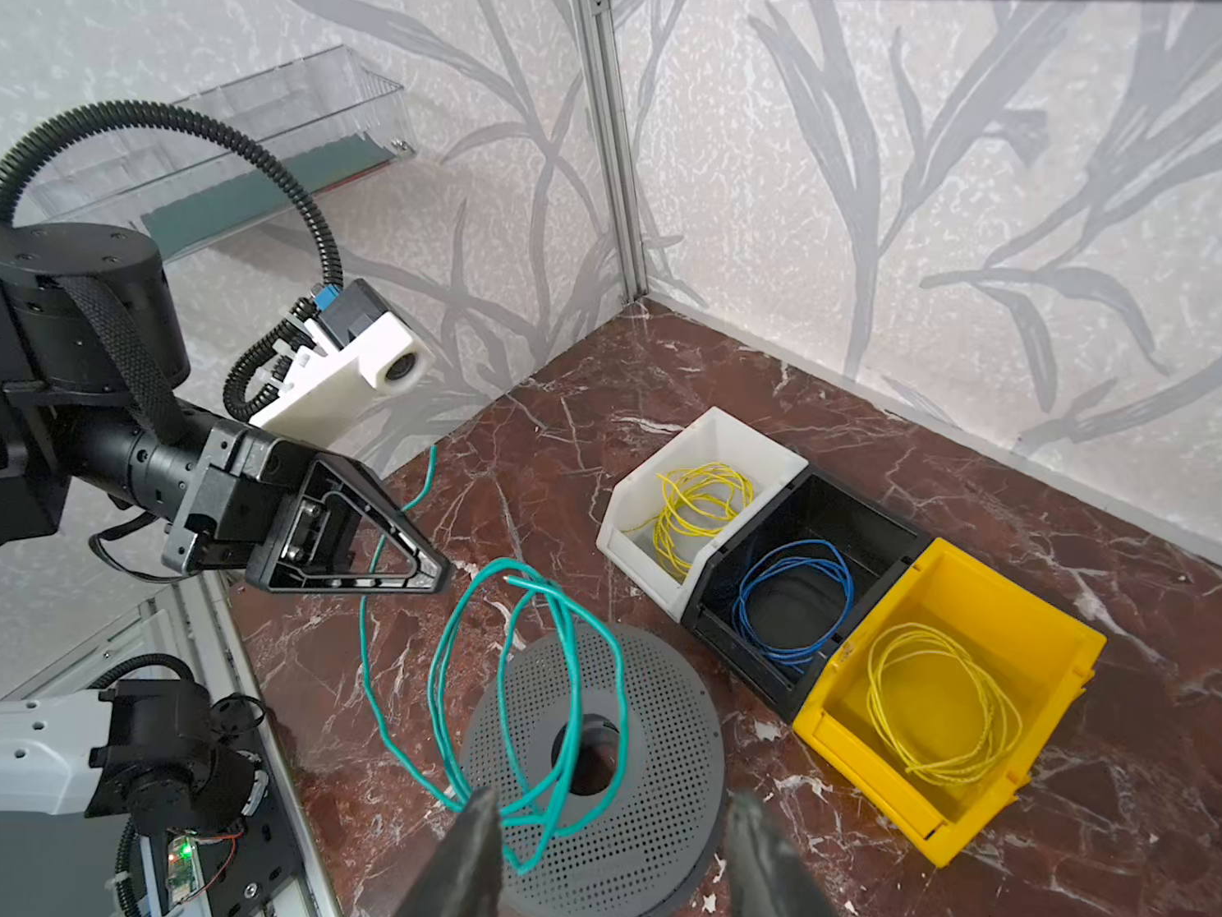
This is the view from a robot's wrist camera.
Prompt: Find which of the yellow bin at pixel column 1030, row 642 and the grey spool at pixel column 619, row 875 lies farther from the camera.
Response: the yellow bin

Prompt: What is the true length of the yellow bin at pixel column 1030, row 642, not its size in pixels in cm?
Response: 18.4 cm

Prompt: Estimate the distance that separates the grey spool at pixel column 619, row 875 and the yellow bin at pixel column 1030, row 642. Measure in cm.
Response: 34.1 cm

